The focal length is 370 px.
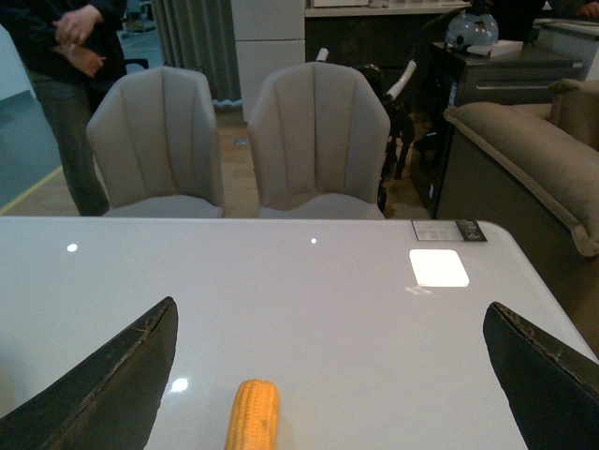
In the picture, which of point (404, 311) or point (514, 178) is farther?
point (514, 178)

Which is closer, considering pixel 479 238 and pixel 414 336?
pixel 414 336

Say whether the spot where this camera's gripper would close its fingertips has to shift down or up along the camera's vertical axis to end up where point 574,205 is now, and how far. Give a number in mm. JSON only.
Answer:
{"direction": "up", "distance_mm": 85}

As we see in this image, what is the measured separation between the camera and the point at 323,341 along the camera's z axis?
1.738ft

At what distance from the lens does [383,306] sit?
590 millimetres

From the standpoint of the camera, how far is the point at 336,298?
0.606 metres

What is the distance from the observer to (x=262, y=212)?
1.205 metres

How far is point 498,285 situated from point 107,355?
66.9 centimetres

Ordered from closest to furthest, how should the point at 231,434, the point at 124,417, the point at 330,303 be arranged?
the point at 124,417 < the point at 231,434 < the point at 330,303

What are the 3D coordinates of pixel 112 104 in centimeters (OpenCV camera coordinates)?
(-55.3, -36.9, 109.4)

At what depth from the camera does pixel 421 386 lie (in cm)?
46.5

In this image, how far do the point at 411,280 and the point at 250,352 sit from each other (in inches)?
11.79

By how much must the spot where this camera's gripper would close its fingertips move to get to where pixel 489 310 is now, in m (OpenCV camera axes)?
(0.043, -0.001, -0.001)

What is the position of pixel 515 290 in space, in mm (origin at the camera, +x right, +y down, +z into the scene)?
(359, 101, 616)

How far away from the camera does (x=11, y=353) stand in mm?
515

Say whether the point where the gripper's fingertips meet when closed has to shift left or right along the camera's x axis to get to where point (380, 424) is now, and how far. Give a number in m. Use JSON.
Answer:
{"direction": "right", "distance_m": 0.084}

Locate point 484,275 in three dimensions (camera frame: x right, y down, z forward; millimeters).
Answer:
(322, 80, 648)

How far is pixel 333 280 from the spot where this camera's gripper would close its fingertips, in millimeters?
548

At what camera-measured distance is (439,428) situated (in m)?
0.419

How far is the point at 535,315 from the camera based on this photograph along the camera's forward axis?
1.867ft

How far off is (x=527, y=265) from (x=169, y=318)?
0.728 meters

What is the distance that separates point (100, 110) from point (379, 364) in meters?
1.058

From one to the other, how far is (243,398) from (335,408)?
121 millimetres

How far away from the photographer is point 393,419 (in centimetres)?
42.8

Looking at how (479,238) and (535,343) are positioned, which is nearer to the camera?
(535,343)

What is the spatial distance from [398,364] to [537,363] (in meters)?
0.448

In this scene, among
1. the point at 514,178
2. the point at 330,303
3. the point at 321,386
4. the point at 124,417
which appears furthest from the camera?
the point at 514,178
